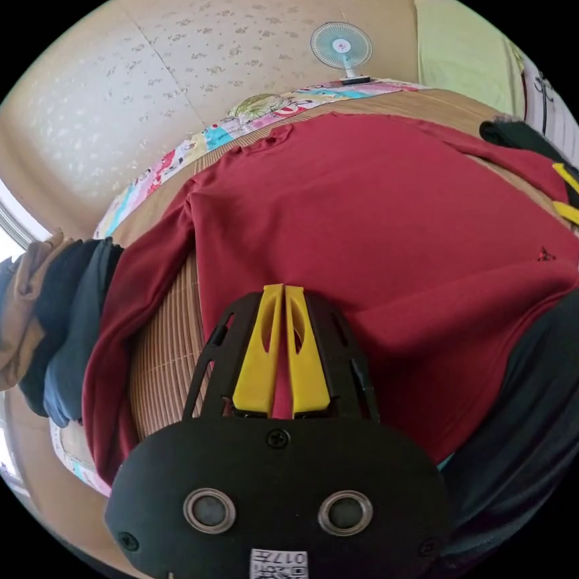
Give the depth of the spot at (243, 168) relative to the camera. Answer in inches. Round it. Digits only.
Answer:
14
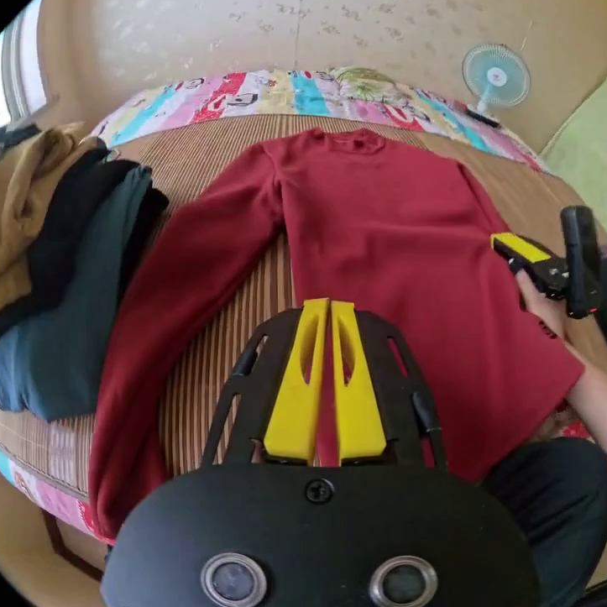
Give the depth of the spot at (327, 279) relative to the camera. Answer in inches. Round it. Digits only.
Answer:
13
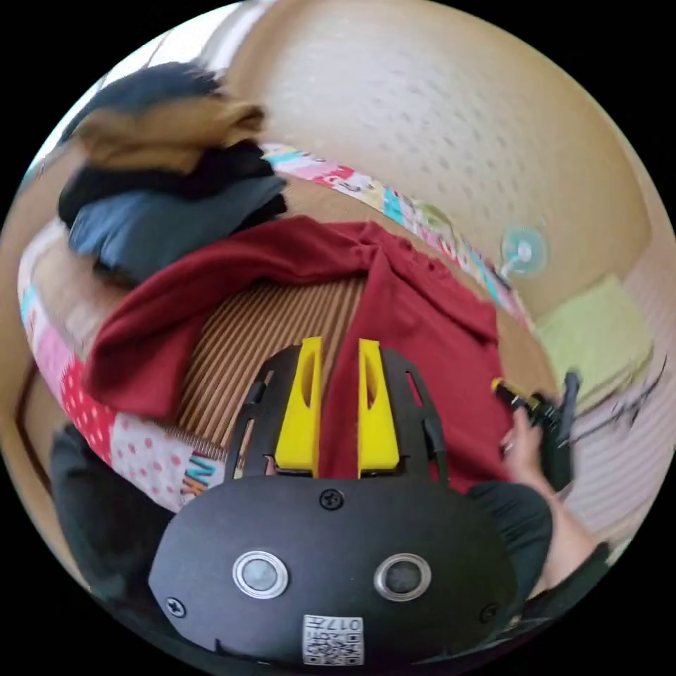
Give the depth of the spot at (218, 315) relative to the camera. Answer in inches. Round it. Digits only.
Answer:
9
